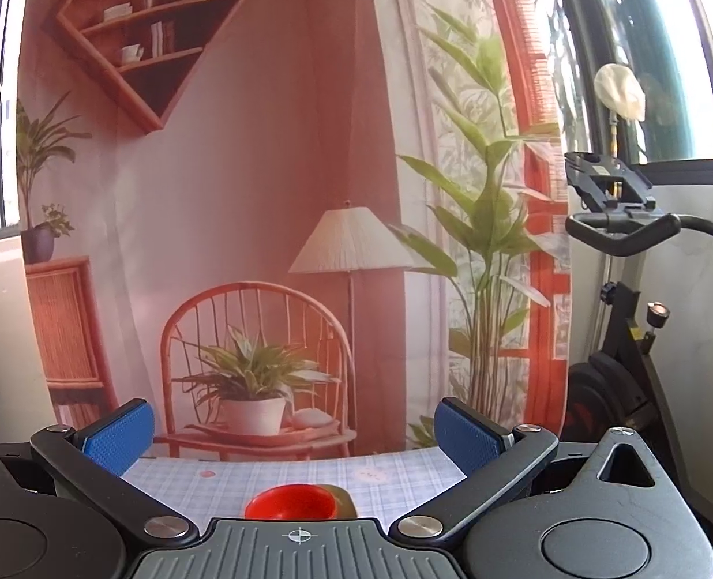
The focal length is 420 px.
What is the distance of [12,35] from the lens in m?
1.065

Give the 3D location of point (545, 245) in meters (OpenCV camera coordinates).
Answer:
(0.411, -0.095, 0.868)

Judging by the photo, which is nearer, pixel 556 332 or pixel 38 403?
pixel 556 332

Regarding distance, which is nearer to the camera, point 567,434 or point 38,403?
point 567,434

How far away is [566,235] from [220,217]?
73.2cm

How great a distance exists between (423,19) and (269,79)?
35.1cm

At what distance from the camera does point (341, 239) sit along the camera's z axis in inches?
32.64

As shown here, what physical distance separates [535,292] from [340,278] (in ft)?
1.395

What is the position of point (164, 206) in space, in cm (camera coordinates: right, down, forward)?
(-37.9, -16.9, 78.8)

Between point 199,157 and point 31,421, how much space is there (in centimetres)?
117.2

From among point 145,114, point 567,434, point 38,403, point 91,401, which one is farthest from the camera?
point 38,403

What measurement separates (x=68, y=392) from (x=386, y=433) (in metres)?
0.751

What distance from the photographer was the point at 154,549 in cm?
4.8

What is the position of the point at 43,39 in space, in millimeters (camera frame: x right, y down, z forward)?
(-720, -620, 700)

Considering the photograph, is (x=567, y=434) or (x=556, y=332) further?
(x=567, y=434)

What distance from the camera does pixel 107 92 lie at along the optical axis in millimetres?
736

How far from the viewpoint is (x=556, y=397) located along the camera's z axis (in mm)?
908

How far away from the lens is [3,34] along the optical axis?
1.062 meters

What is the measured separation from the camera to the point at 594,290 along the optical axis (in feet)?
3.984

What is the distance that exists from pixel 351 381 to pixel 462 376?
0.796 feet

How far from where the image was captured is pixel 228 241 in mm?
812

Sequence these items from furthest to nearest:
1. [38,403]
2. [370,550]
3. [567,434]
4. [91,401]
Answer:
[38,403] > [567,434] > [91,401] > [370,550]

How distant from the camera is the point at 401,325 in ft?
2.868
